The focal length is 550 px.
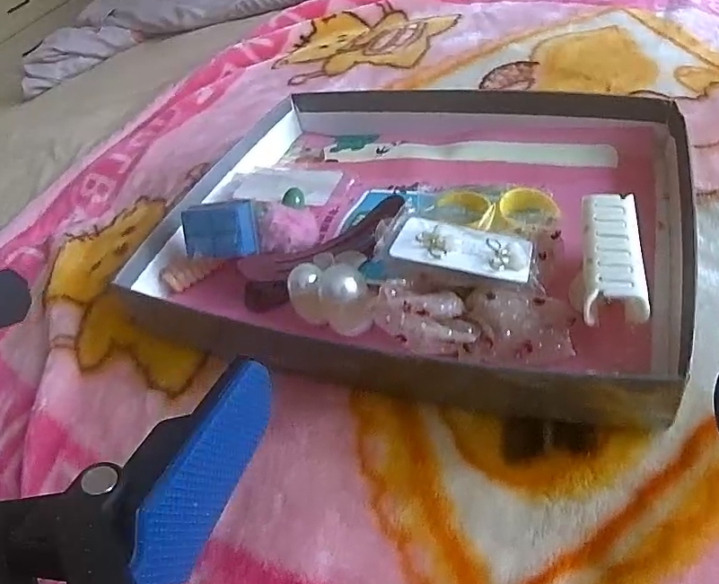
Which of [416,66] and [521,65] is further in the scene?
[416,66]

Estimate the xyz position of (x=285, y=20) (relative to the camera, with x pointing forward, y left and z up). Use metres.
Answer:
(0.679, 0.115, 0.358)

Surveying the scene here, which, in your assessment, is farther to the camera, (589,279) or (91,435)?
(91,435)

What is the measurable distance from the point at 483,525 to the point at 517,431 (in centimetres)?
4.5

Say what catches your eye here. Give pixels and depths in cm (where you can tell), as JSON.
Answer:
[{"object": "blue box", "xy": [217, 229], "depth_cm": 30.8}, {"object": "earring card", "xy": [462, 251], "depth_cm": 25.1}, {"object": "white comb clip", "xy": [615, 256], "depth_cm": 22.3}, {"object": "shallow cardboard tray", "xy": [684, 251], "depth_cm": 22.7}, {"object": "dark maroon hair clip", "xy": [319, 251]}]

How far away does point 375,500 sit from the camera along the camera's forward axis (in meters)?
0.227

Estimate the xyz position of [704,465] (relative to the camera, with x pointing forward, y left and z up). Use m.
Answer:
(0.184, -0.133, -0.076)

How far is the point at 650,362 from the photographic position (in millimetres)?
218

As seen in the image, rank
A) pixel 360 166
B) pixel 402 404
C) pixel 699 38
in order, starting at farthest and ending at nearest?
pixel 699 38 → pixel 360 166 → pixel 402 404

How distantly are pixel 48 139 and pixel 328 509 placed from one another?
0.741 metres

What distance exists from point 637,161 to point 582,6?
34.9cm

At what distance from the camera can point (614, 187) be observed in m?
0.312

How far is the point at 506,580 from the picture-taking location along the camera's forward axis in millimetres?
188

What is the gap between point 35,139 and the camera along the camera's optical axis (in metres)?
0.744

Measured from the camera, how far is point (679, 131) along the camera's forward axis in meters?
0.286

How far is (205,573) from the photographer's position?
0.222m

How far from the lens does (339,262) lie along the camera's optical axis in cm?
28.2

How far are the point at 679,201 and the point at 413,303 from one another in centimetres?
16.1
